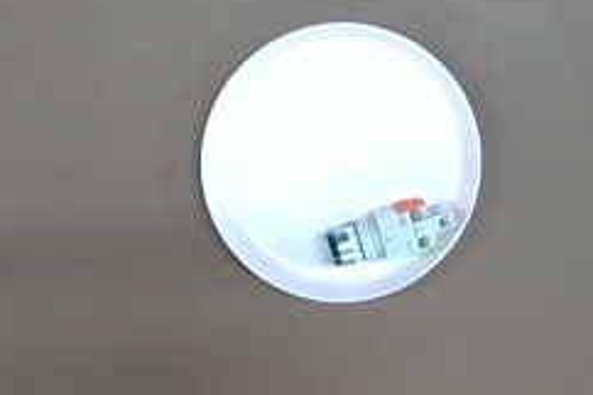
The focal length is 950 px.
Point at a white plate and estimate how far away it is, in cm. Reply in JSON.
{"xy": [339, 121], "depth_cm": 63.5}
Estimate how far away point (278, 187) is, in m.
0.64
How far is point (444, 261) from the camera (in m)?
0.65
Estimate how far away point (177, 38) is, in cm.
63.4
